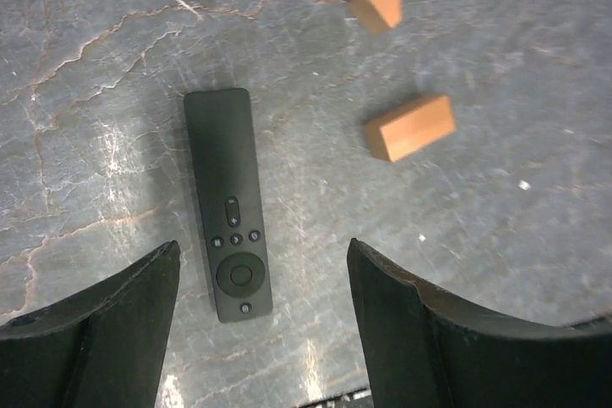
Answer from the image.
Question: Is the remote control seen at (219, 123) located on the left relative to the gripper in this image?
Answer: Yes.

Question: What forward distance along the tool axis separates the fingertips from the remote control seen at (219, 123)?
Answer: 0.092 meters.

